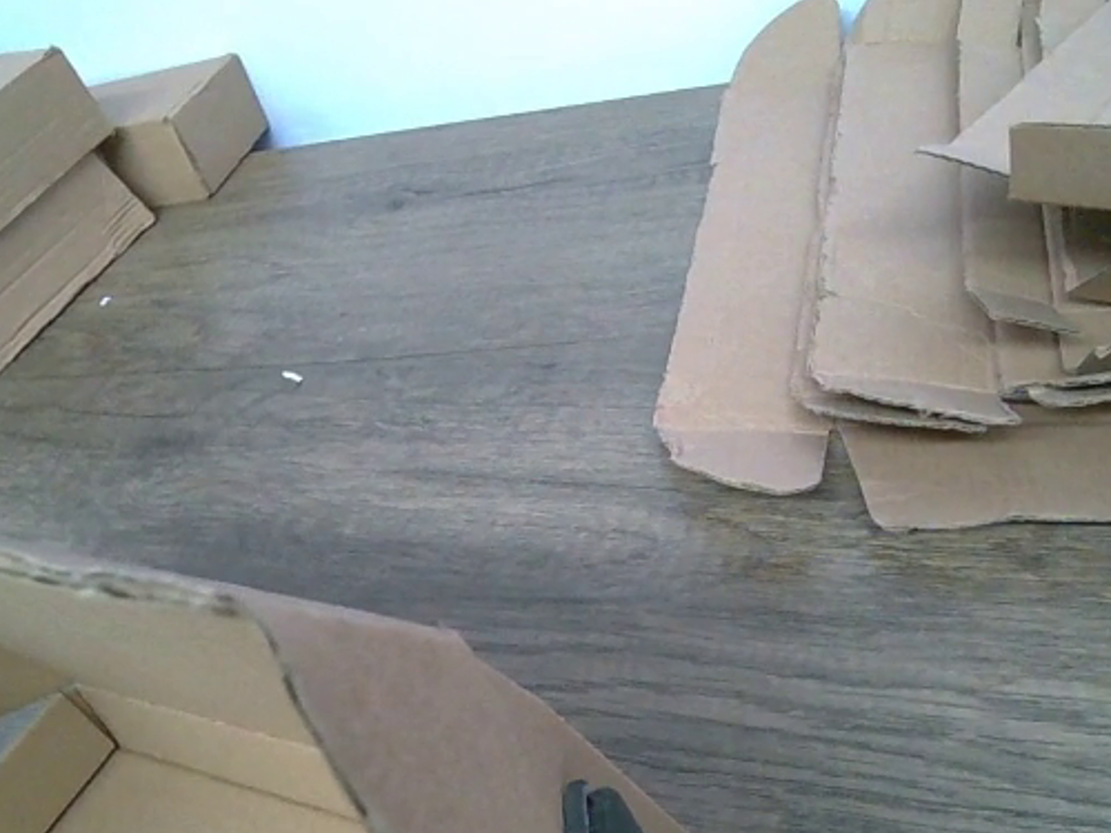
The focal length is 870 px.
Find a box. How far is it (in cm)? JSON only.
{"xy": [185, 121], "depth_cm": 53.1}
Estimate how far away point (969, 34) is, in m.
0.397
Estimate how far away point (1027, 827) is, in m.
0.194
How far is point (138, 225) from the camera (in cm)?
54.4
